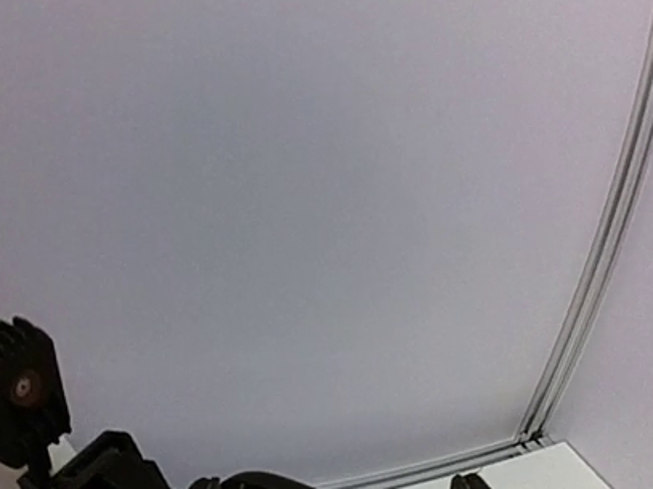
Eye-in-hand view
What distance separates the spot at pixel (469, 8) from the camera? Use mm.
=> 496
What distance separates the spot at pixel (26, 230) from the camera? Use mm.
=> 438
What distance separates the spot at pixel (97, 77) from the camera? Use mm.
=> 407
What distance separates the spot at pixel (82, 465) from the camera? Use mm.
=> 218
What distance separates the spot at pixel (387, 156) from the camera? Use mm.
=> 533
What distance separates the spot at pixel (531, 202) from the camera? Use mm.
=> 627
